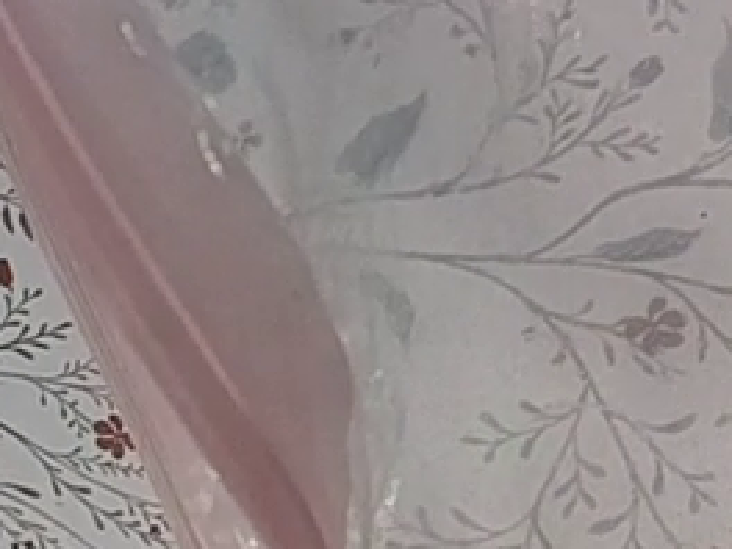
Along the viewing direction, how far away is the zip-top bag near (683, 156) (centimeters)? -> 24.1 centimeters
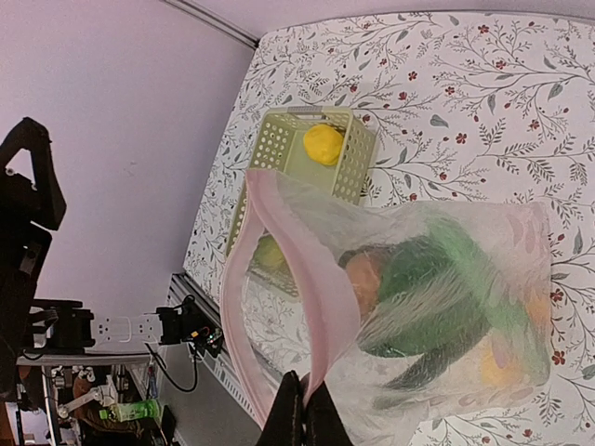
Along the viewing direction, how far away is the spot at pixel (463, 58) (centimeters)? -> 39.5 centimeters
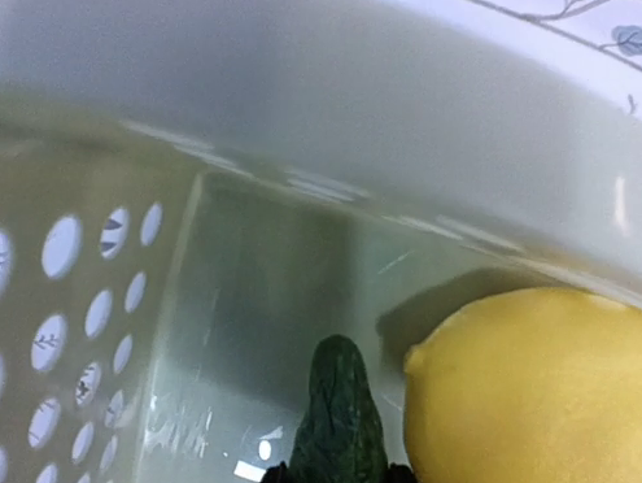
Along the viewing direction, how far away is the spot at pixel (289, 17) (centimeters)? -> 10.0 centimeters
